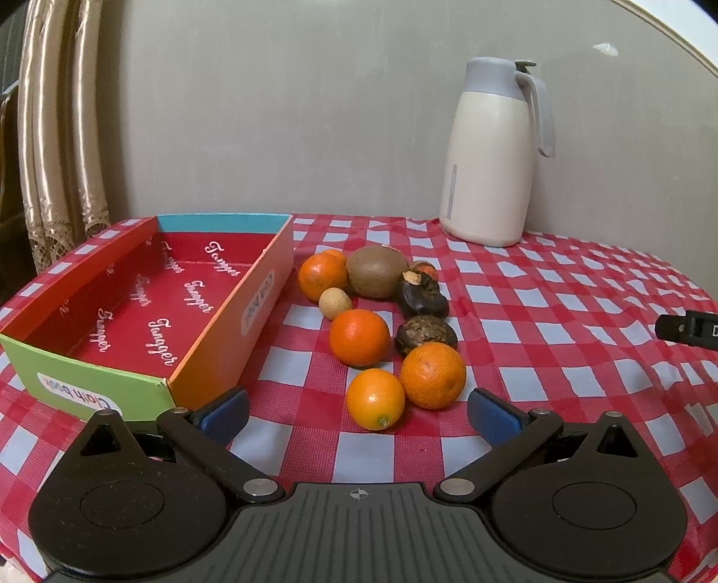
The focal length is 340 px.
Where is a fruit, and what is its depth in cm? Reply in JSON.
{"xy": [432, 375], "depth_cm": 17.6}
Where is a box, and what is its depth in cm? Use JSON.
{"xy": [148, 320], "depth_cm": 24.8}
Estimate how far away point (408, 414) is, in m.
0.187
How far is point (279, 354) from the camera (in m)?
0.227
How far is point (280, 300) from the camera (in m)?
0.287
